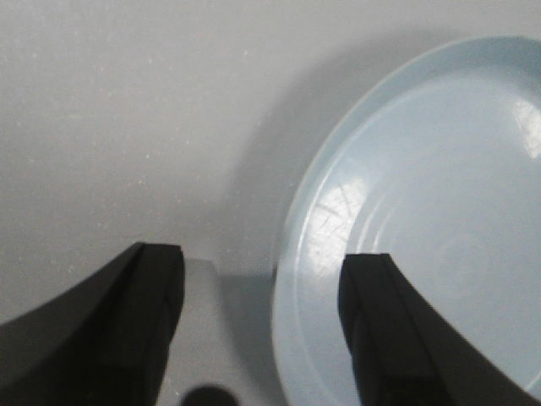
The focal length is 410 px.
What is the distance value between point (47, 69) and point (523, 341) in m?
0.232

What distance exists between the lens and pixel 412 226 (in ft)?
0.578

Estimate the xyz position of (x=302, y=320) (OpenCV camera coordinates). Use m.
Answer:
(0.012, 0.055, 0.166)

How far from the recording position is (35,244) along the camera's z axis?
14.1 cm

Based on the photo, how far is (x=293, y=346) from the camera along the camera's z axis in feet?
0.540

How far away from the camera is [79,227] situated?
0.144 metres

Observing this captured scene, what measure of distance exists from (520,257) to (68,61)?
205 mm

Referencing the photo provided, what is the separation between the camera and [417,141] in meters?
0.173

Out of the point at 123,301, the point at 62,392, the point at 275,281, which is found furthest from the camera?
the point at 275,281

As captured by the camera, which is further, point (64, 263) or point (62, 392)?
point (64, 263)

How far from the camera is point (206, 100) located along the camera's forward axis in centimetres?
15.0

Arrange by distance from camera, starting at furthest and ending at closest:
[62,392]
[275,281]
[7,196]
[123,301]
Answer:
[275,281] > [7,196] > [123,301] > [62,392]

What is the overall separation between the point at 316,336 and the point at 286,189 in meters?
0.061

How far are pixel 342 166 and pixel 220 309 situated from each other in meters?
0.074

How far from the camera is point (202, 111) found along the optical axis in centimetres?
15.0

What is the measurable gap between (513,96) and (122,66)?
0.531 ft

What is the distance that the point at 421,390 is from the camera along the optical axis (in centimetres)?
7.1

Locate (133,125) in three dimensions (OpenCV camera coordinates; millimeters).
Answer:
(-48, -20, 145)

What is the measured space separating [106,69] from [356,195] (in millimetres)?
103

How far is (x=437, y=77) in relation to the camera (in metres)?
0.170

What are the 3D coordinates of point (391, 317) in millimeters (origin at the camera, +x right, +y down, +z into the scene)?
(25, 28, 88)

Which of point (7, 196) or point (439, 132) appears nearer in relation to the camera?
point (7, 196)

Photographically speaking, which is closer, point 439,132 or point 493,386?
point 493,386
